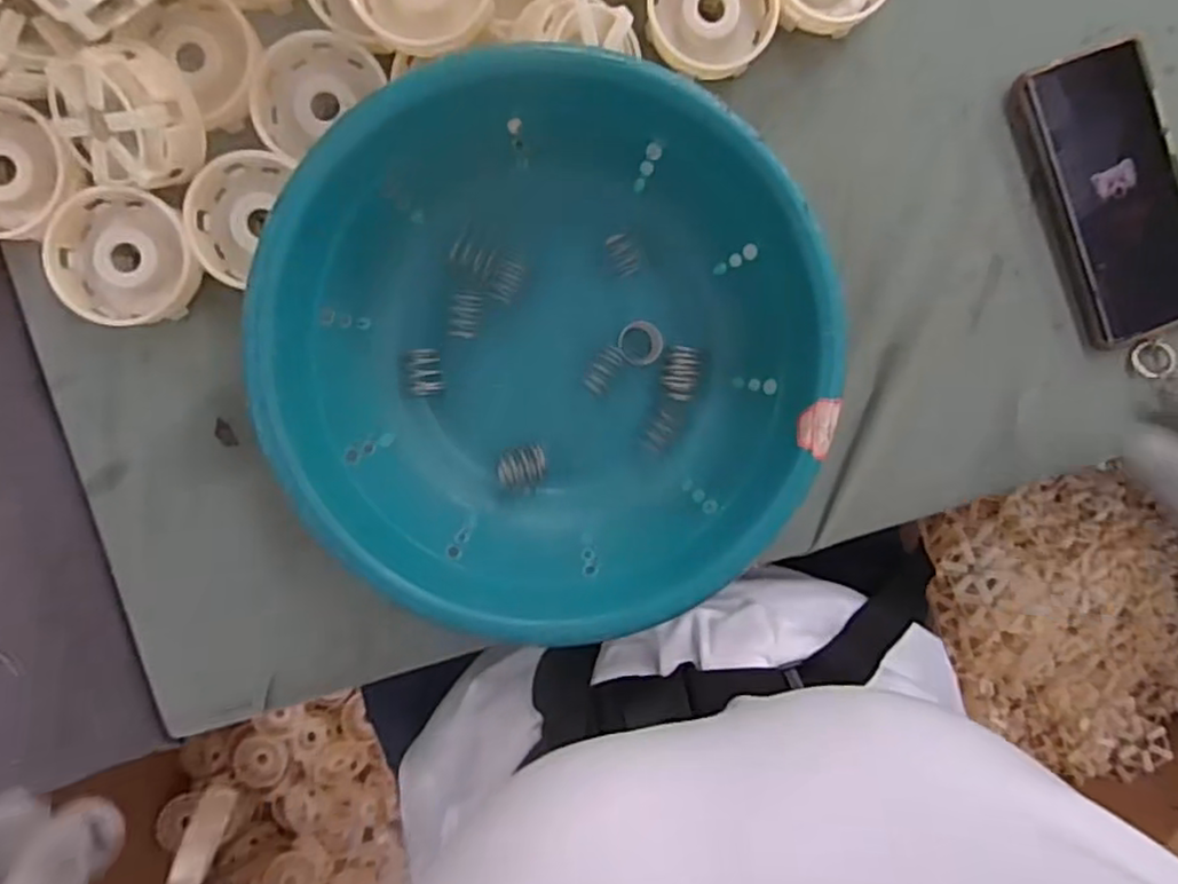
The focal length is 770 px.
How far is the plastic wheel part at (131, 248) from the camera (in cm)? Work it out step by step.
Edge pixels: (42, 267), (202, 268)
Physical size ≈ 8.1 cm
Apparent size = √((202 − 42)² + (268 − 267)²) = 160 px
Distance from the camera = focal length × physical size / apparent size = 770 × 8.1 / 160 = 39.0 cm
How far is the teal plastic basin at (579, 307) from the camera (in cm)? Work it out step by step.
Edge pixels: (242, 344), (845, 344)
Physical size ≈ 30.6 cm
Apparent size = 845 − 242 = 603 px
Distance from the camera = focal length × physical size / apparent size = 770 × 30.6 / 603 = 39.1 cm
